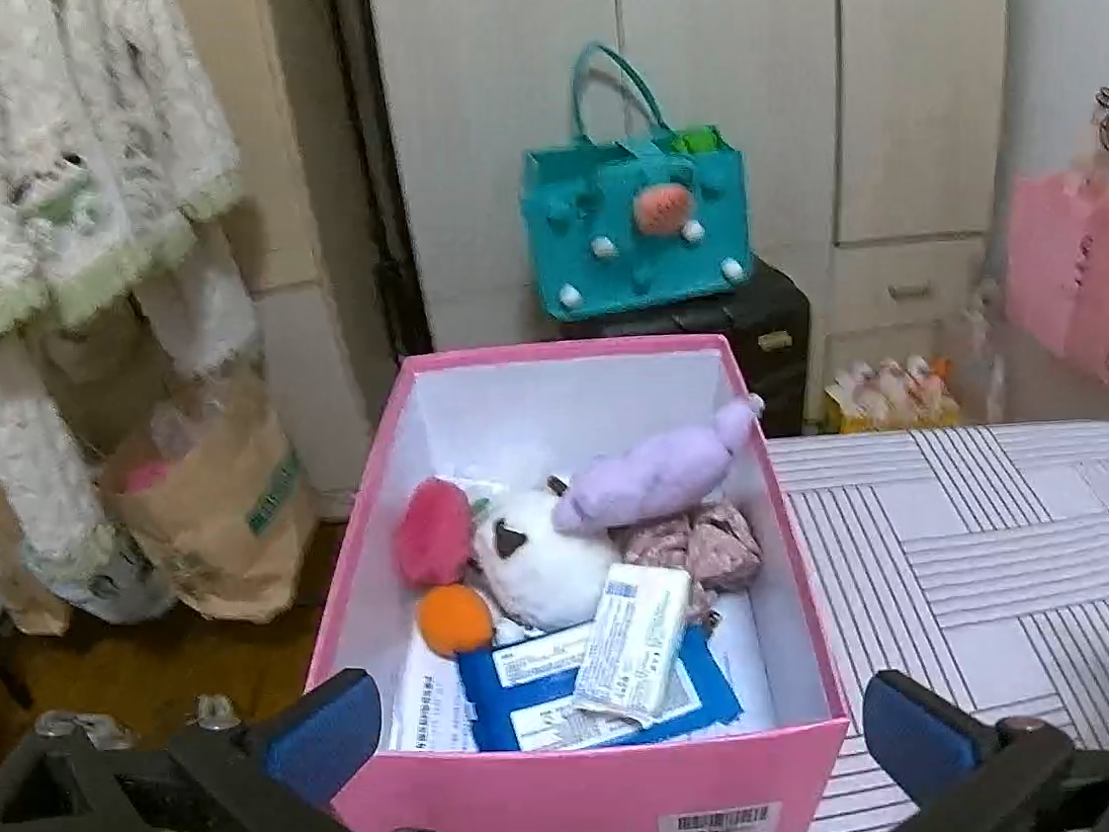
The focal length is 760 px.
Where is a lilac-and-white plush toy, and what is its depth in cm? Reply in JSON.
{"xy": [669, 472], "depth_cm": 38.1}
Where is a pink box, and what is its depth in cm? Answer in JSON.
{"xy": [506, 412], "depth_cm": 48.7}
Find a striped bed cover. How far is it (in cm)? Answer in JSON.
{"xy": [1018, 567], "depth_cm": 44.2}
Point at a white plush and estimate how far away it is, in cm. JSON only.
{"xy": [545, 576], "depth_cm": 39.5}
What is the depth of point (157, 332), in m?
1.027
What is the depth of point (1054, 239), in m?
0.976
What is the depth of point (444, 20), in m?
0.867
